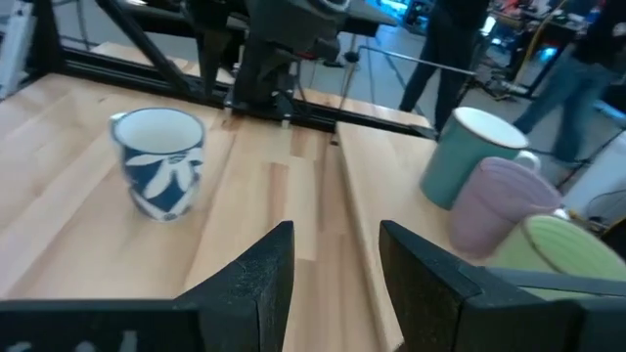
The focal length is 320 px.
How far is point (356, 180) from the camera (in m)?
0.447
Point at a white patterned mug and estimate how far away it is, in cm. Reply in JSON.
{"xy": [157, 133], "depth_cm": 35.0}
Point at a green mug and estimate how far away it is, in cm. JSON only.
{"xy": [479, 136], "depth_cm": 37.4}
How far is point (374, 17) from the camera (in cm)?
95.3
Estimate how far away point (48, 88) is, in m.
0.507
